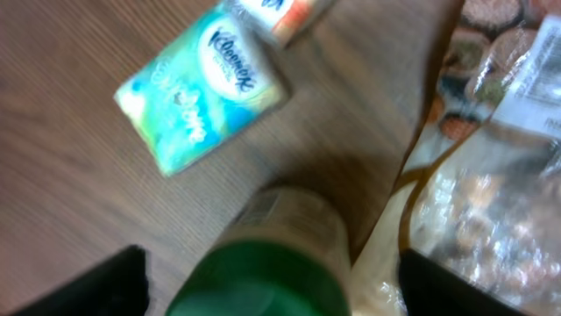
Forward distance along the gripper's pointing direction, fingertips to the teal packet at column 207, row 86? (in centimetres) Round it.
6

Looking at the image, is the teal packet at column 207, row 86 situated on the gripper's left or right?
left

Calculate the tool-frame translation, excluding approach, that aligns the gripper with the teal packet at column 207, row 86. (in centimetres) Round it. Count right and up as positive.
-3, 5

